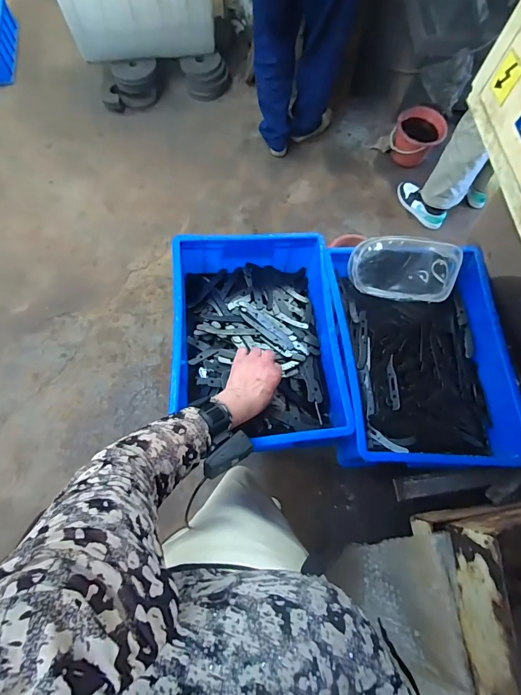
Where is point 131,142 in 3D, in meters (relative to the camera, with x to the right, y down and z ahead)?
(-0.638, -1.013, 1.808)

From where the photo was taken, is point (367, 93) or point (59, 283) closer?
point (59, 283)

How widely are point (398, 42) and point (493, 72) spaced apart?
5.550ft

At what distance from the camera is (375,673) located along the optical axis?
0.257 metres

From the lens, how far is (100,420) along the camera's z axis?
1321mm

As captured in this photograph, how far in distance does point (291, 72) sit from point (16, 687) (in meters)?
1.823

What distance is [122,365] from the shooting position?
4.608 ft

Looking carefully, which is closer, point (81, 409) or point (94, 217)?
point (81, 409)

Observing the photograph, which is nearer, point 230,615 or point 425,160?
point 230,615

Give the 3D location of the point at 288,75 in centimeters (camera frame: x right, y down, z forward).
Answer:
(11.2, -109.4, 147.3)

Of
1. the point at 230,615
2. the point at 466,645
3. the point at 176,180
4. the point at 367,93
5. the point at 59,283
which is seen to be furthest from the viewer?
the point at 367,93

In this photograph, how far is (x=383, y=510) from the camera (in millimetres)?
1277

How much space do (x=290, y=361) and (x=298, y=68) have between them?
1.387m

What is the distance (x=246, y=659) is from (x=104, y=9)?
2.116 metres

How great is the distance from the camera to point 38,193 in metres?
1.573

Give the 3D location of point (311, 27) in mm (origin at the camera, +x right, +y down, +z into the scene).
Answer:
(183, -1144, 1307)

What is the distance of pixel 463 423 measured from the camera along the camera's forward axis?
701 mm

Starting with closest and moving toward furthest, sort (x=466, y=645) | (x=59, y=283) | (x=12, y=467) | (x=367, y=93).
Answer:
1. (x=466, y=645)
2. (x=12, y=467)
3. (x=59, y=283)
4. (x=367, y=93)

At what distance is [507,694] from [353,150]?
1.932 metres

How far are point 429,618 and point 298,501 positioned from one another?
741 millimetres

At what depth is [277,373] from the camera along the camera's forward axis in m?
0.587

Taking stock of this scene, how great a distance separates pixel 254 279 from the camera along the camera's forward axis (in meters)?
0.783

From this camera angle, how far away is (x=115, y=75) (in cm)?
170.6
